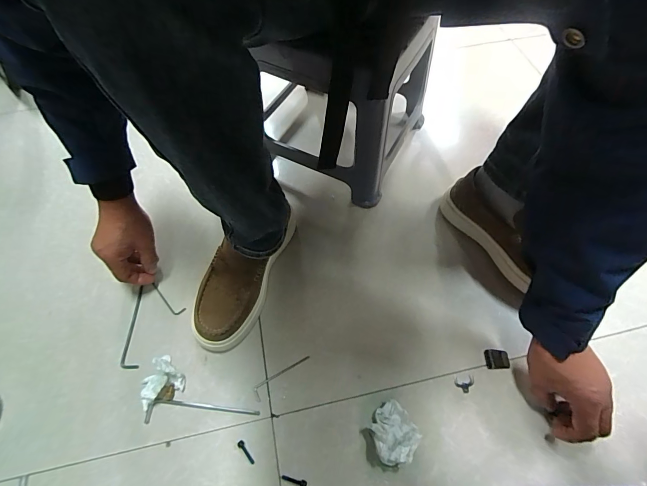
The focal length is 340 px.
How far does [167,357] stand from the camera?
20.54 inches

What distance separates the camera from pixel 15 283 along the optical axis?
1.953 feet

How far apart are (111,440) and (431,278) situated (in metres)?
0.539

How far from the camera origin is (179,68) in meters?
0.229

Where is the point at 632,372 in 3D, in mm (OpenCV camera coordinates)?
(461, 193, 503)

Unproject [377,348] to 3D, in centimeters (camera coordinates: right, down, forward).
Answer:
(8.6, 16.6, 53.0)

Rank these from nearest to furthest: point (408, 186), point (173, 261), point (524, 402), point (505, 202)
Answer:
1. point (524, 402)
2. point (505, 202)
3. point (173, 261)
4. point (408, 186)

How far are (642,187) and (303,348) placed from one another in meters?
0.443

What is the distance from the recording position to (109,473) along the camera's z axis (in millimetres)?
448

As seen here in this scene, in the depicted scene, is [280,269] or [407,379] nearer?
[407,379]

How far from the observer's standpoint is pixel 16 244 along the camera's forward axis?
0.634 meters

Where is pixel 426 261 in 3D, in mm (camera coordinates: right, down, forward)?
(184, 33, 600)

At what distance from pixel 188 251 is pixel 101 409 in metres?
0.271

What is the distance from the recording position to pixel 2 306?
569 mm

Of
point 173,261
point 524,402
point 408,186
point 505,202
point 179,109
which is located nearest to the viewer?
point 179,109

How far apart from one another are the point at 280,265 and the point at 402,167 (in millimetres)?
336

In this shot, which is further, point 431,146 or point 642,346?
point 431,146

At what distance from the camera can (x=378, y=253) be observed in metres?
0.608

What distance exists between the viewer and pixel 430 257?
23.75 inches

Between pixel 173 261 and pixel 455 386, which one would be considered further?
pixel 173 261

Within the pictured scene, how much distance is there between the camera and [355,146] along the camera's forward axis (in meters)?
0.569

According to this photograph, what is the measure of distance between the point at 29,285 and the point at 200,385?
370 millimetres

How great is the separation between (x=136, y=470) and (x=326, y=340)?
12.11 inches
